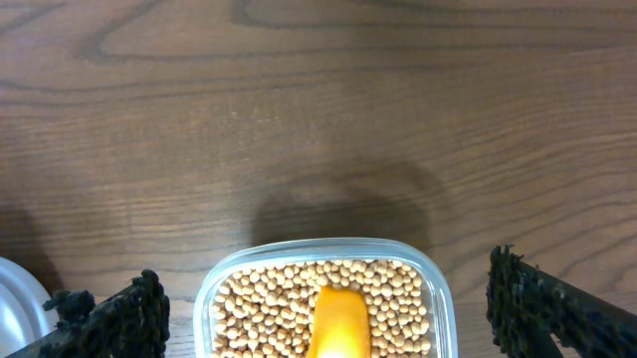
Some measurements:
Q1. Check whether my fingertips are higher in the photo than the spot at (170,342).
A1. yes

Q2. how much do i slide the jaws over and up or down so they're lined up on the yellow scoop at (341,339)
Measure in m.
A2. 0.015 to the right, 0.091 down

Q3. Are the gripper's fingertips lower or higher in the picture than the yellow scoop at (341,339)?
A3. higher

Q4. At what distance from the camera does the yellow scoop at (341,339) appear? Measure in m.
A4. 0.185

